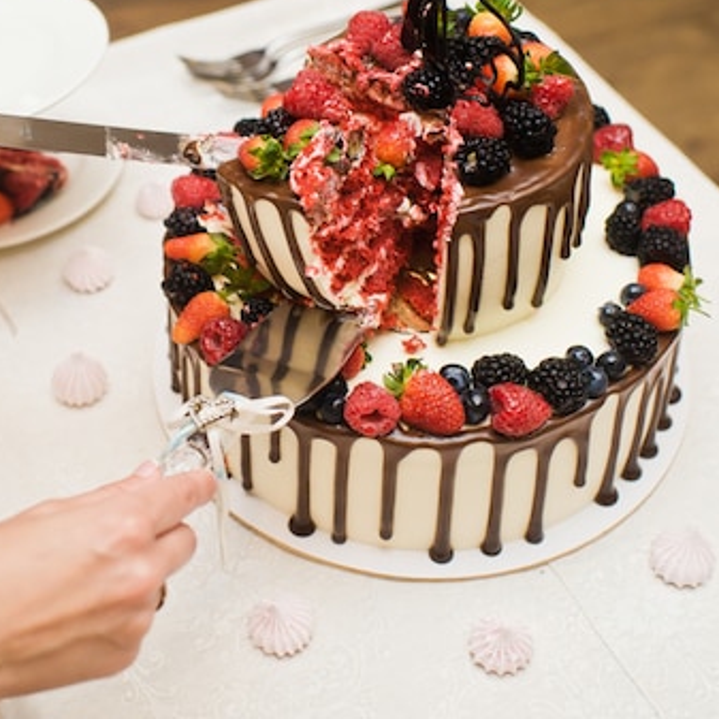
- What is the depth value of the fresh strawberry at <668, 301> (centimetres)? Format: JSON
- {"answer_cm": 105.0}
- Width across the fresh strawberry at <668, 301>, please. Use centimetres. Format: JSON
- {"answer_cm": 3.8}
